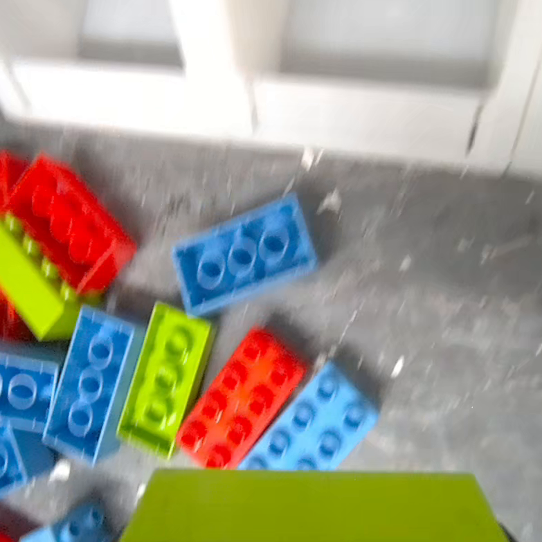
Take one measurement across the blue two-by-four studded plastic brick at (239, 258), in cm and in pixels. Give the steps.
Real size ~ 6.4 cm
Opposite edges: (179, 283), (308, 230)
Size in the image = sqrt((308 - 179)**2 + (283 - 230)**2) = 139 px
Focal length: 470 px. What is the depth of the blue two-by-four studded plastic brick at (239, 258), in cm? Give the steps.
Depth = focal length * real size / size in the image = 470 * 6.4 / 139 = 21.6 cm
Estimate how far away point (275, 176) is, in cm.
23.5
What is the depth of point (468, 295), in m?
0.212
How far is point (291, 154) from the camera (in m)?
0.234
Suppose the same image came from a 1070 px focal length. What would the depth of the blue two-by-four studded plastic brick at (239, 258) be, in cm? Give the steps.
Depth = focal length * real size / size in the image = 1070 * 6.4 / 139 = 49.3 cm
